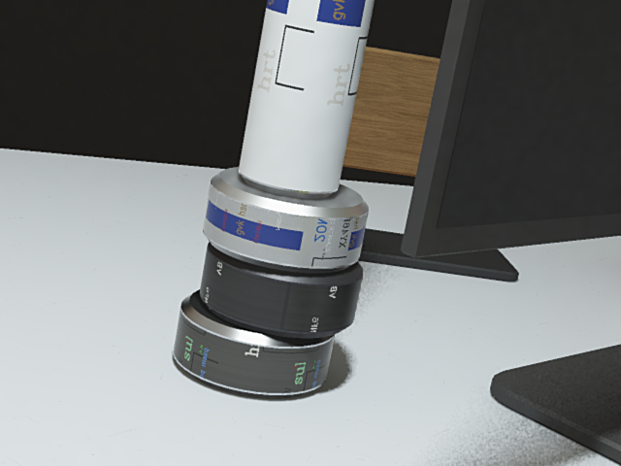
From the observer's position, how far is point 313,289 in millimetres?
618

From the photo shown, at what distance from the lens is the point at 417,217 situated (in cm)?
47.1

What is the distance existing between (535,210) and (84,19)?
3295 mm

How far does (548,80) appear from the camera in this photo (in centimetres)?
49.8

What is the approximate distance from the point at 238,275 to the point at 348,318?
0.066m

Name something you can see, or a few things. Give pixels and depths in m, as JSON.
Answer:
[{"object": "can", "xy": [279, 297], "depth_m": 0.616}]

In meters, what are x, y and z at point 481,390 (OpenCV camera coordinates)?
(0.099, 0.091, 0.702)

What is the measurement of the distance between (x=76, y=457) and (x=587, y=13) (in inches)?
11.38

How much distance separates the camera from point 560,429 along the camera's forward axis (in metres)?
0.657

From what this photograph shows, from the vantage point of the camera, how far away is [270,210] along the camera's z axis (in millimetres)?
605

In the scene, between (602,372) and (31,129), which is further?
(31,129)

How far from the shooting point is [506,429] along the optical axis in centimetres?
65.3

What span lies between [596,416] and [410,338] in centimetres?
14.1

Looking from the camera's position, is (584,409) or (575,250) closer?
(584,409)

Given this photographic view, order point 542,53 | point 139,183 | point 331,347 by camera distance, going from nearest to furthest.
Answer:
point 542,53
point 331,347
point 139,183

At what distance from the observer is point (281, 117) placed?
60.7cm

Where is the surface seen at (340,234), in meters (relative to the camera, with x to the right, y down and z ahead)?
(0.015, 0.001, 0.617)

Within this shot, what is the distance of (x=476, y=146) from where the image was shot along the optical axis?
18.82 inches
